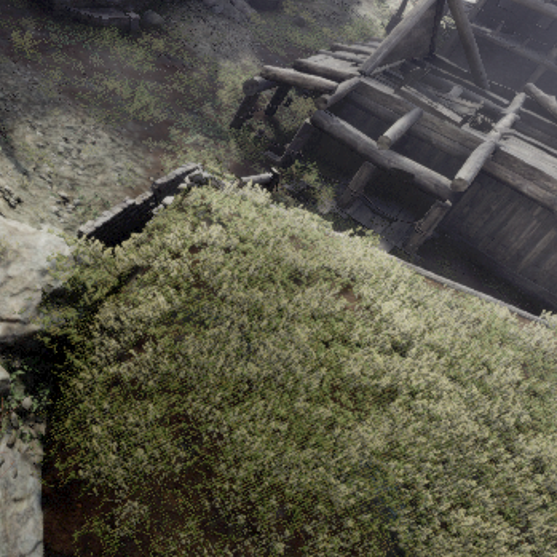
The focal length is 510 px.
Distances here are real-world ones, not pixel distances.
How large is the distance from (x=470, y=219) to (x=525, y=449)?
1056 centimetres

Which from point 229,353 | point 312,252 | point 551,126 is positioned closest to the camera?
point 229,353

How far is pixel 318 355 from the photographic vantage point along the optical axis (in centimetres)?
721

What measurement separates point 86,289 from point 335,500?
4331 millimetres

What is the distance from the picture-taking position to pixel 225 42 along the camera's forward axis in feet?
69.0

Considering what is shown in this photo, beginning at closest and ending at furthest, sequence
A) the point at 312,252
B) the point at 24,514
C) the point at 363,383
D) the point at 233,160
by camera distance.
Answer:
the point at 24,514
the point at 363,383
the point at 312,252
the point at 233,160

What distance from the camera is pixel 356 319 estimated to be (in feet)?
26.1

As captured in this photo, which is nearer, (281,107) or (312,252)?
(312,252)

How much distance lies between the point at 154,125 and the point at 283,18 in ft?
46.1

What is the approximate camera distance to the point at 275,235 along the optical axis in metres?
8.55

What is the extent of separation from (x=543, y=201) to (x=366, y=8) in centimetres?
2312

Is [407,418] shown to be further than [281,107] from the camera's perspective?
No

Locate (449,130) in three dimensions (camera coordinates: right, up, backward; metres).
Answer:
(5.07, 4.60, -16.15)

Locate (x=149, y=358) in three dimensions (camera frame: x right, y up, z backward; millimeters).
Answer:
(-1671, -995, -6476)

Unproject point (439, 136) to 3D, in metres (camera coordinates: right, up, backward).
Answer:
(4.82, 4.44, -16.27)

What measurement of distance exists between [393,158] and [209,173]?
7139mm

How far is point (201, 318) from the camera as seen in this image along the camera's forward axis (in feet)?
22.9

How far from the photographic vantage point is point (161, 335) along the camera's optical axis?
686cm

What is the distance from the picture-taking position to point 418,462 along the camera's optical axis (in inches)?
269

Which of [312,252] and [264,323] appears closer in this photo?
[264,323]

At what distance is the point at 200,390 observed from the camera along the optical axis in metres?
6.40

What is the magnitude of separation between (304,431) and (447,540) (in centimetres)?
185

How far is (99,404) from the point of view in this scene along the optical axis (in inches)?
244
